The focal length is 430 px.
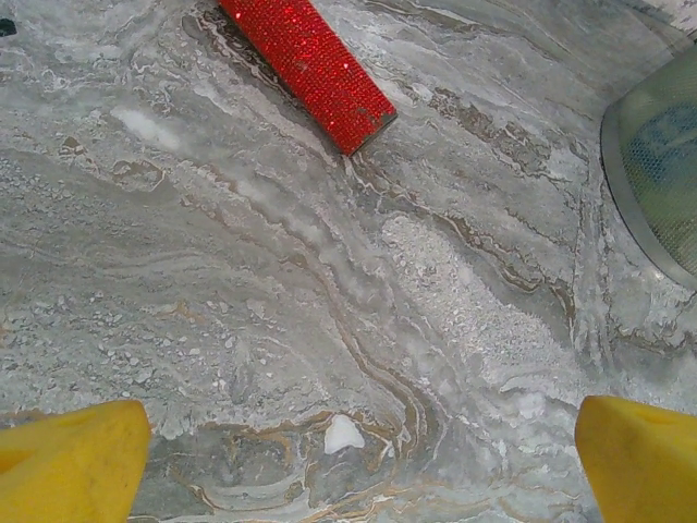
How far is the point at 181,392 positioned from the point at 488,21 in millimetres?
376

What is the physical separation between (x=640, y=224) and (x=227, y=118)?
34.6 cm

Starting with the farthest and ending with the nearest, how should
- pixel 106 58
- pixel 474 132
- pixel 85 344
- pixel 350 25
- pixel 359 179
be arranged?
pixel 474 132
pixel 350 25
pixel 359 179
pixel 106 58
pixel 85 344

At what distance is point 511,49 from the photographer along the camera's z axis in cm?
37.1

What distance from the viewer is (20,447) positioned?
70 mm

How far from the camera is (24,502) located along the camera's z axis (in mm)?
61

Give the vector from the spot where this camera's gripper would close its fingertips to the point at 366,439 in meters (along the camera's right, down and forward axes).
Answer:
(0.005, 0.055, 0.123)

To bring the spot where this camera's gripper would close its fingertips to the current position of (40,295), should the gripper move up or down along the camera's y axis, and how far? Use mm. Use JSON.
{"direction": "up", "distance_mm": 21}

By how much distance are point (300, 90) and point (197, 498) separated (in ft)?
0.675

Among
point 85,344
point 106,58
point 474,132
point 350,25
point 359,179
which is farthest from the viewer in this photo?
point 474,132

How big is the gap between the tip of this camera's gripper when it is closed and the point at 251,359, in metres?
0.120

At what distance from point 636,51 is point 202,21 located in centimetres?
48.9

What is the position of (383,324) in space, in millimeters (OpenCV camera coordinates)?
(17, 35, 239)

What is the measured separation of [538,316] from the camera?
29.5 centimetres

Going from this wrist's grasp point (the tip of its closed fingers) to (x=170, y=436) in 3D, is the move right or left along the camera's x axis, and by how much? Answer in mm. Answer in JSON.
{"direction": "left", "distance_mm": 78}

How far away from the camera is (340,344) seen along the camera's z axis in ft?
0.734

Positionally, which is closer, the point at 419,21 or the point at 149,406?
the point at 149,406

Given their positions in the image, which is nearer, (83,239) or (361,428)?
(83,239)

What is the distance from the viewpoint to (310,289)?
22.5 centimetres

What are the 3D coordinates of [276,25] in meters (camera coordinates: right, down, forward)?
(-0.041, -0.125, 0.224)

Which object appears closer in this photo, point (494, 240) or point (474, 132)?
point (494, 240)

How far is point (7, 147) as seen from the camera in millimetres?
180

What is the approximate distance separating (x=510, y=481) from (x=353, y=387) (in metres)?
0.114

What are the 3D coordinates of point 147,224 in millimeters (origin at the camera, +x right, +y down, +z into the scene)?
(-96, -17, 197)

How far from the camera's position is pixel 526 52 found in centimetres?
38.1

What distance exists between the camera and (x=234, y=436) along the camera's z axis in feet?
0.620

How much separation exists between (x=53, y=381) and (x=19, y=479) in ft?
0.415
